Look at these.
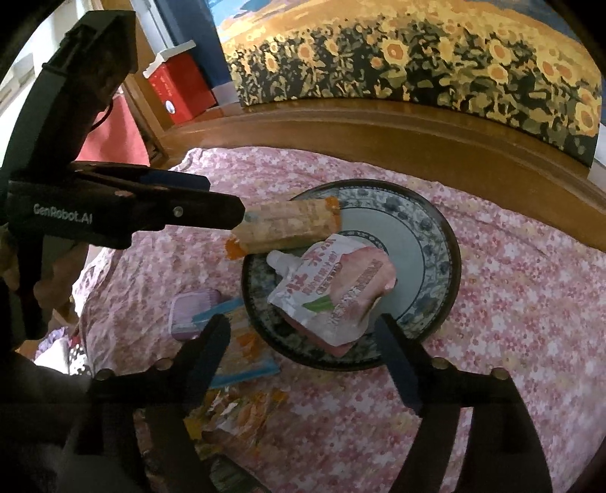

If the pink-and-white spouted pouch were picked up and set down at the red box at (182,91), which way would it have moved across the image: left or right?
left
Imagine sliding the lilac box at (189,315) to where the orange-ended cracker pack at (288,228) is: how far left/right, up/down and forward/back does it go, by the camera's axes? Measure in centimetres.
right: 8.5 centimeters, up: 7.4 centimeters, forward: 1.5 centimeters
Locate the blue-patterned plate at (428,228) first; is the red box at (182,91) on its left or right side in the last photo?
left
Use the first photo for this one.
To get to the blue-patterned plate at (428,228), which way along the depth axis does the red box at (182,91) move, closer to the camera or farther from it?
closer
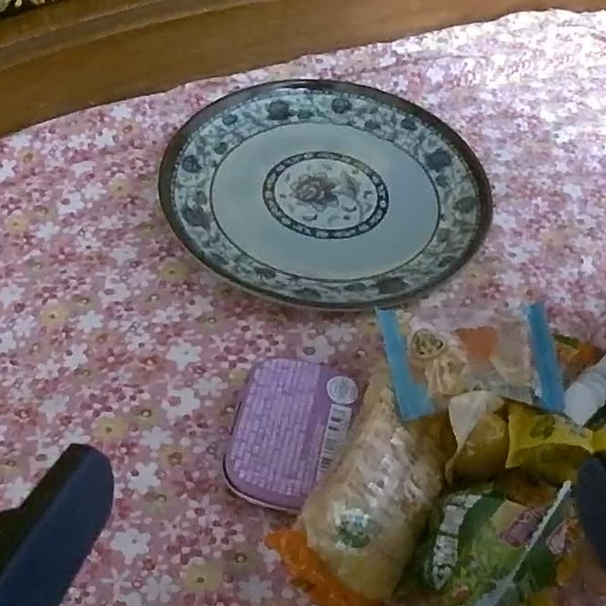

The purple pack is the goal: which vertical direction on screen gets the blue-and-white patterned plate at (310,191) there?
down
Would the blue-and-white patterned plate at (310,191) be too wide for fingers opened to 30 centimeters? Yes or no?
no
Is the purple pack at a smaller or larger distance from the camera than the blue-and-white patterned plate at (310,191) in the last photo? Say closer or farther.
closer
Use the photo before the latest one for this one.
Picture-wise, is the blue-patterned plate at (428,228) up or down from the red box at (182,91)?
down
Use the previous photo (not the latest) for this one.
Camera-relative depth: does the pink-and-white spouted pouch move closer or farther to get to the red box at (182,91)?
farther
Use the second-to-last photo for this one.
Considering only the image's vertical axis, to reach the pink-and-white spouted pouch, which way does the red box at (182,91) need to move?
down
